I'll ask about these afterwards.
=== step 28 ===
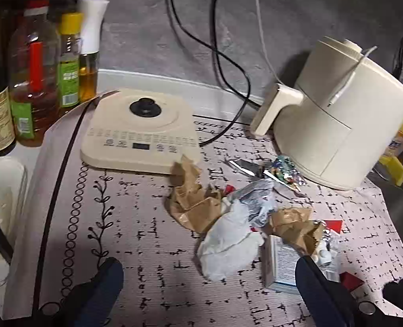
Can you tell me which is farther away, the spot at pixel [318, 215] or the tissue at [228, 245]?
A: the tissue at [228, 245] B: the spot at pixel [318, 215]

B: the spot at pixel [318, 215]

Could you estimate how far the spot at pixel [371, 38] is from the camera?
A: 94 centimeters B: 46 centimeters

B: 46 centimeters

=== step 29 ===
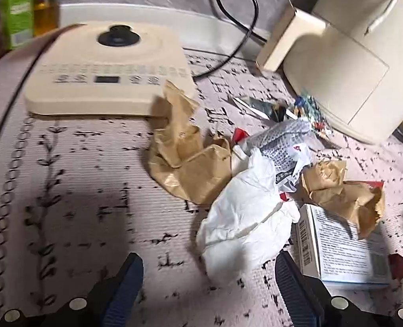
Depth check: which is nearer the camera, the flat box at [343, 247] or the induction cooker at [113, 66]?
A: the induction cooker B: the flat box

B: the flat box

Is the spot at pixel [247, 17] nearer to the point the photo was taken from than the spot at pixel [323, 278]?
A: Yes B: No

B: No

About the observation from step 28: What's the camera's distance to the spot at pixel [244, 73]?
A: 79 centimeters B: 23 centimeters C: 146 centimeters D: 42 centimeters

D: 42 centimeters

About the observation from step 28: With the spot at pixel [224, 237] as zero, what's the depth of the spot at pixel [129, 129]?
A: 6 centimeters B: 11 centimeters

B: 11 centimeters

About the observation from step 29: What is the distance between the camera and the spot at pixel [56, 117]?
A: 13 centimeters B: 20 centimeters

B: 20 centimeters

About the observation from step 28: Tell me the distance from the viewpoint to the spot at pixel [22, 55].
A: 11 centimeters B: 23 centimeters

B: 23 centimeters

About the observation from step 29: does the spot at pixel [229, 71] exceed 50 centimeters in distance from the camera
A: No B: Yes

A: No

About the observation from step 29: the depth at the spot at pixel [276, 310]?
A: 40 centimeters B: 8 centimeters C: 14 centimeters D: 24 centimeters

C: 14 centimeters

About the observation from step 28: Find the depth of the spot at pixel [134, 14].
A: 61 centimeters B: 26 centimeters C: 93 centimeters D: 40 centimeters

D: 40 centimeters

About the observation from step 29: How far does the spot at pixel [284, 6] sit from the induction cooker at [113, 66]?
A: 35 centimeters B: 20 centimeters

A: 35 centimeters

